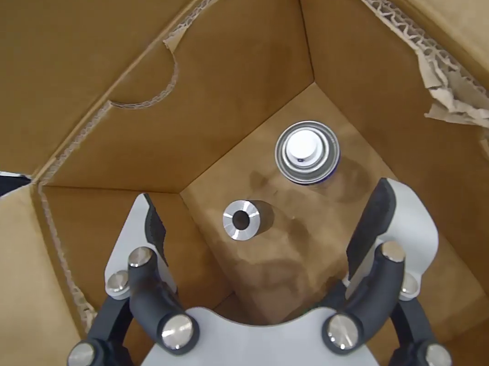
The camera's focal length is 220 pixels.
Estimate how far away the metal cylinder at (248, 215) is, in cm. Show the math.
Physical span ≈ 3.6 cm
Opposite edges: (248, 200), (248, 239)
Span in pixels = 239 - 200 = 39 px
Distance from the camera = focal length × physical span / span in pixels = 220 × 3.6 / 39 = 20.3 cm
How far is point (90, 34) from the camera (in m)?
0.104
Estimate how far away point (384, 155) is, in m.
0.209
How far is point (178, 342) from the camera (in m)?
0.060
